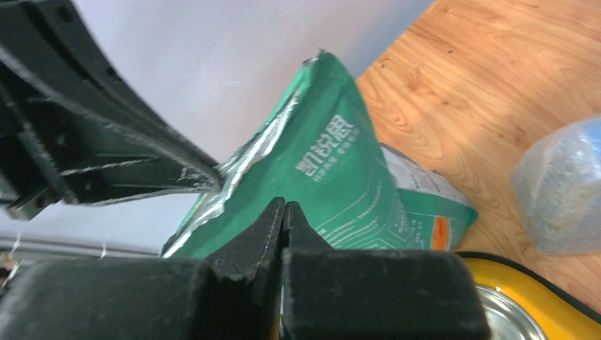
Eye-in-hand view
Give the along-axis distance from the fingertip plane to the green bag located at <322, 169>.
1.0 in
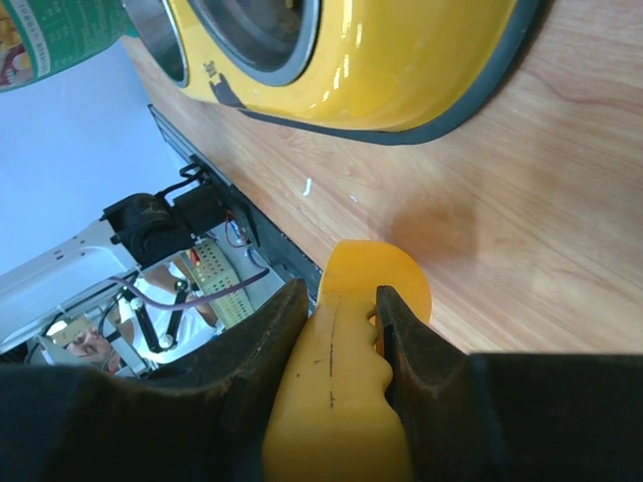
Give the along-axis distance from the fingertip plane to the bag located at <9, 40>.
8.7 in
